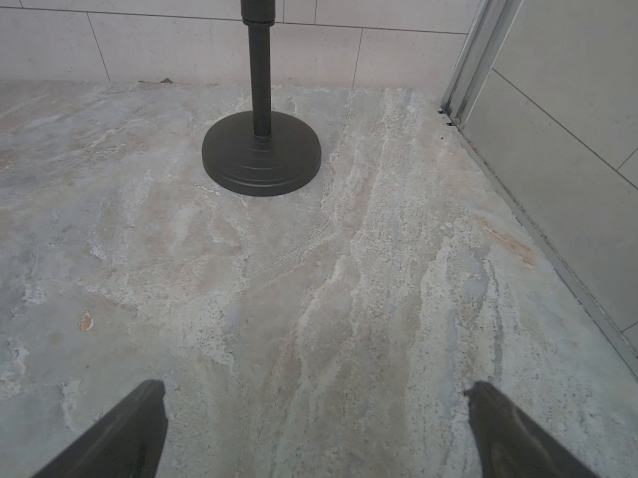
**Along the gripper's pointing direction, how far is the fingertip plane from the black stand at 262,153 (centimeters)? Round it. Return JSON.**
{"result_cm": 22}

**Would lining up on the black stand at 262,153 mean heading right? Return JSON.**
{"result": false}

